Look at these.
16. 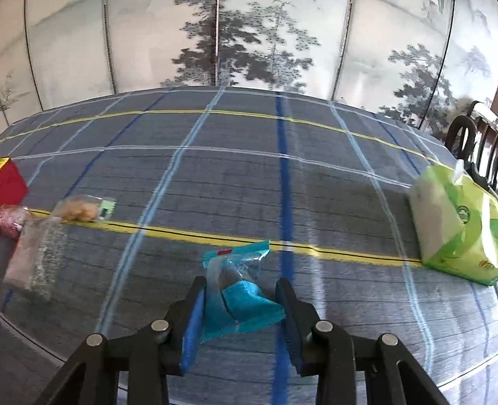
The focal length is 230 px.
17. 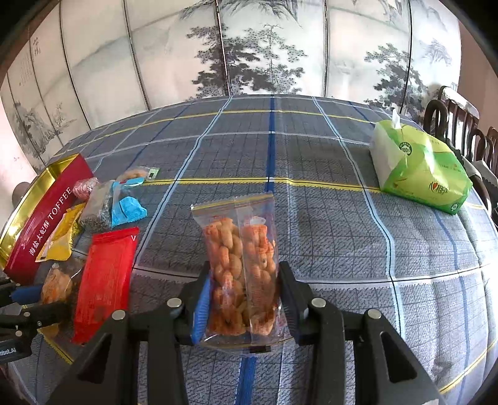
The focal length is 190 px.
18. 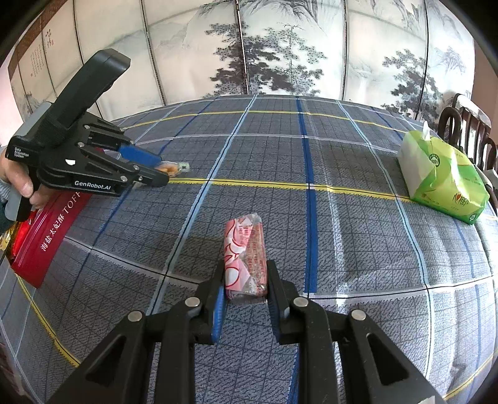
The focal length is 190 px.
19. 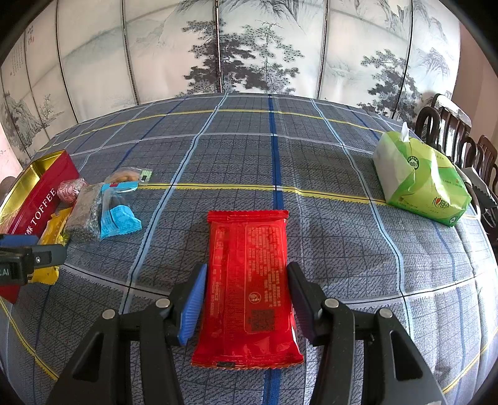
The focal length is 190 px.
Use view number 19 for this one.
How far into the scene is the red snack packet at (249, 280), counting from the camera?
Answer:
4.2 in.
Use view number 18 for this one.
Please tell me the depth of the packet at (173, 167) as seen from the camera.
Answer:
8.0 in.
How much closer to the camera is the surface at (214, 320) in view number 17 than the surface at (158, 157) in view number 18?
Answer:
4.4 in.
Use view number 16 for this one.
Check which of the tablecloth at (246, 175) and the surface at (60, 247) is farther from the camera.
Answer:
The tablecloth at (246, 175).
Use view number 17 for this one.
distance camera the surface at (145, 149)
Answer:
10.7 in.
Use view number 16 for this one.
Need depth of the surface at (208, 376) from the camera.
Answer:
3.4 in.
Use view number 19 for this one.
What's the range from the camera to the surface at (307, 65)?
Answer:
26.1 in.
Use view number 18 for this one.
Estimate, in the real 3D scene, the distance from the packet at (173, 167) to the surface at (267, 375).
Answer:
8.4 in.
